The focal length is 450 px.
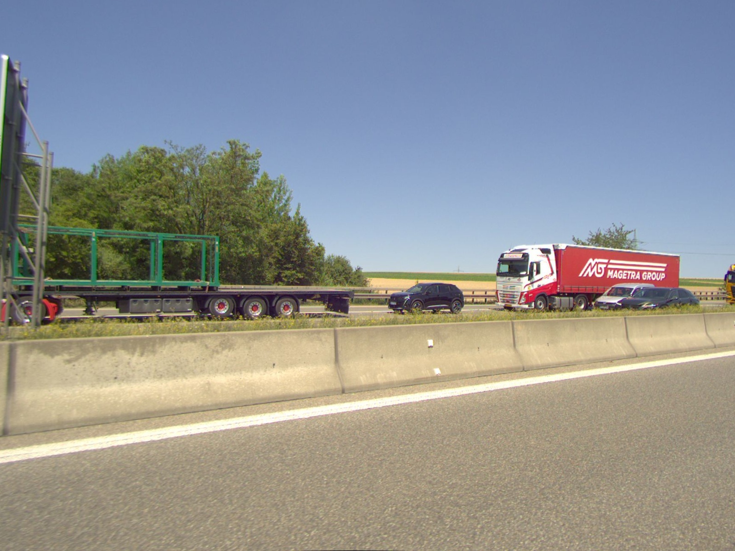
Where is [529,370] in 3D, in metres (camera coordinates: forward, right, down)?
(7.49, 2.66, 1.51)

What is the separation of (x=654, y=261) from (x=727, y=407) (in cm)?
3211

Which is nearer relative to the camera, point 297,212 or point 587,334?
point 587,334

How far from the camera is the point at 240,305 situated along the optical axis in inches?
677

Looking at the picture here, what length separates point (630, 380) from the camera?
695 centimetres

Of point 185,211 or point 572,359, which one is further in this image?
point 185,211

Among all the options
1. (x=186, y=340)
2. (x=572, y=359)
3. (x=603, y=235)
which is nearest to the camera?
(x=186, y=340)

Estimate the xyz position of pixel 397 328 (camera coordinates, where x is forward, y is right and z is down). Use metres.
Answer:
(6.70, 0.43, 0.75)

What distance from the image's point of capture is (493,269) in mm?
28410

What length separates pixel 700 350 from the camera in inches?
407

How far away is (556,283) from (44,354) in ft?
90.2

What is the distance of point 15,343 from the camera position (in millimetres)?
4264

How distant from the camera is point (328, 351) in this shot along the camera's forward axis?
6.03m

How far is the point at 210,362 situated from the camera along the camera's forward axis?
5199 mm

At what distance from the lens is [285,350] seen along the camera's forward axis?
5.73 metres

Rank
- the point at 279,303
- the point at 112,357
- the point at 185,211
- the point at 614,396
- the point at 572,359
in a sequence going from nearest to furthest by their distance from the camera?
the point at 112,357
the point at 614,396
the point at 572,359
the point at 279,303
the point at 185,211

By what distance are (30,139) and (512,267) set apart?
26.1 m

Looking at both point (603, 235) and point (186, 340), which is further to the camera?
point (603, 235)

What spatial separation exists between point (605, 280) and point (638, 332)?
72.9 feet

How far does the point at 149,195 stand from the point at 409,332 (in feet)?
94.7

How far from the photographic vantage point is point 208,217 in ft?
117

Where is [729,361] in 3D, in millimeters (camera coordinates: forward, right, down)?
(9045, 7087, 1617)

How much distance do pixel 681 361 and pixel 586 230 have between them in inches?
2238
